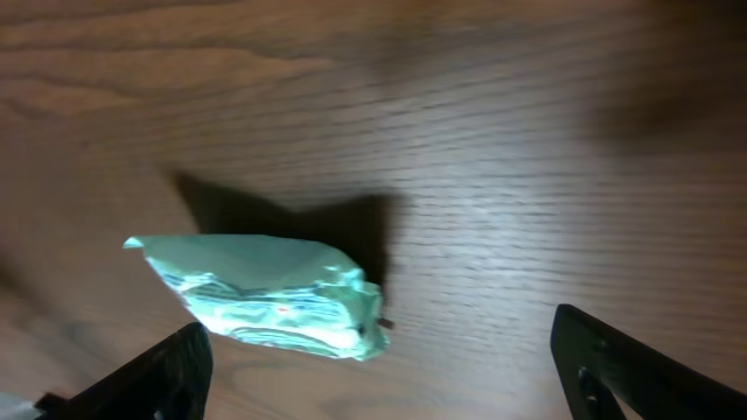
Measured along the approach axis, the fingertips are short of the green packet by 5 centimetres.
